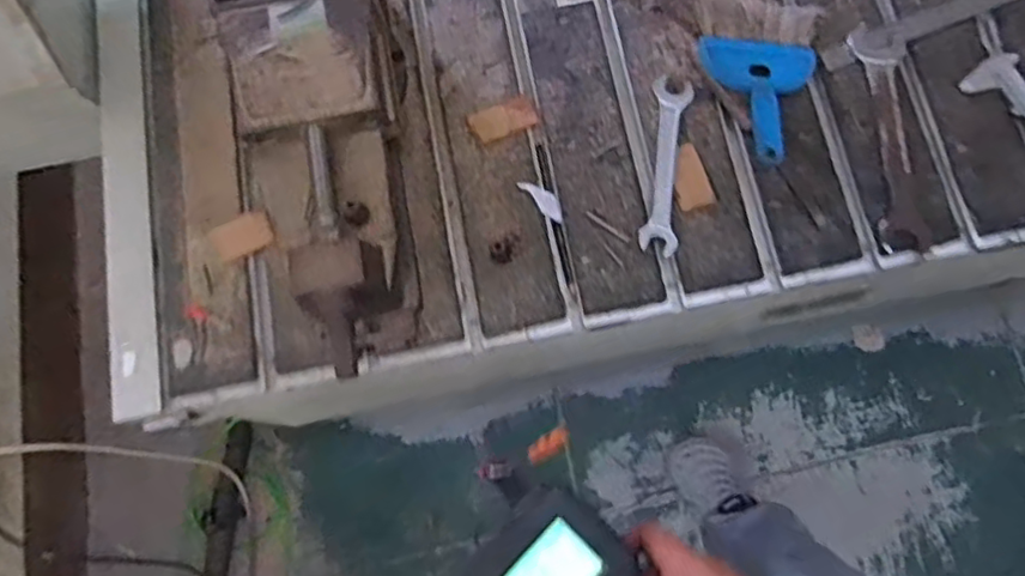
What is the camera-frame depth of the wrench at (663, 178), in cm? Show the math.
Edge pixels: (670, 76), (650, 249)
Actual size across the line of sight ≈ 17.8 cm
Size in the image = sqrt((670 - 650)^2 + (249 - 76)^2) = 174 px
Focal length ≈ 720 px
Depth = focal length * actual size / size in the image = 720 * 17.8 / 174 = 73.7 cm
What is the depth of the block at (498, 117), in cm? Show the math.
Edge pixels: (470, 133), (536, 107)
Actual size across the line of sight ≈ 7.4 cm
Size in the image = sqrt((536 - 470)^2 + (133 - 107)^2) = 71 px
Depth = focal length * actual size / size in the image = 720 * 7.4 / 71 = 75.0 cm
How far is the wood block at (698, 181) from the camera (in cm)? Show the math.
Edge pixels: (680, 145), (705, 209)
Actual size across the line of sight ≈ 7.0 cm
Size in the image = sqrt((705 - 680)^2 + (209 - 145)^2) = 69 px
Depth = focal length * actual size / size in the image = 720 * 7.0 / 69 = 73.0 cm
